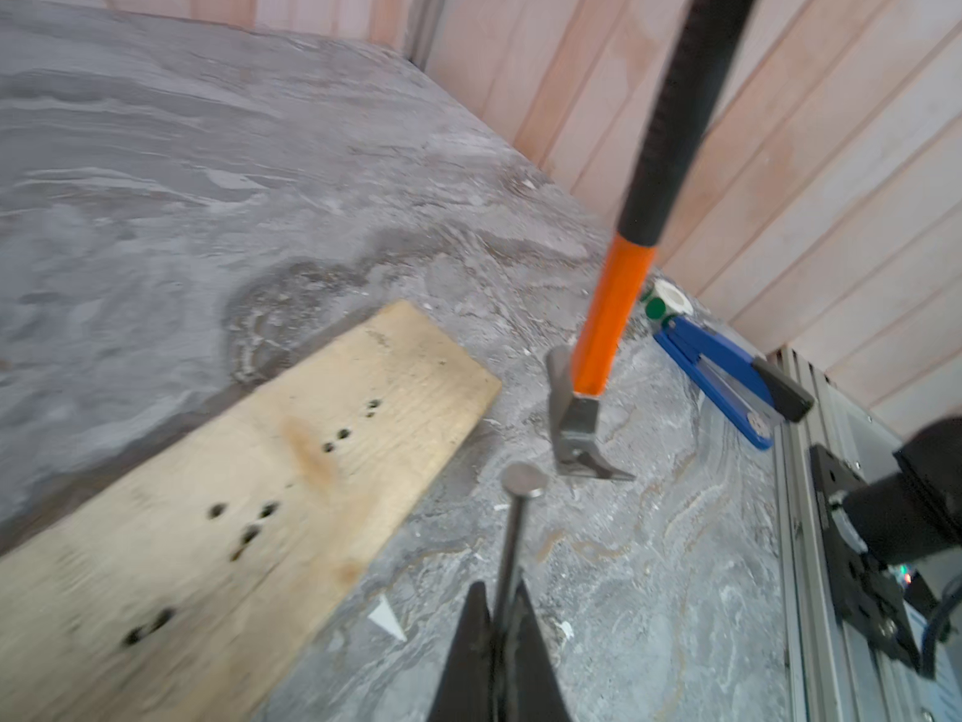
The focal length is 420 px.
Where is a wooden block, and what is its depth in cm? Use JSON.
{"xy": [22, 638], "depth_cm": 10.6}
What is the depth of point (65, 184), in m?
0.234
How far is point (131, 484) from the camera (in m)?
0.135
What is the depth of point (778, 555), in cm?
32.4
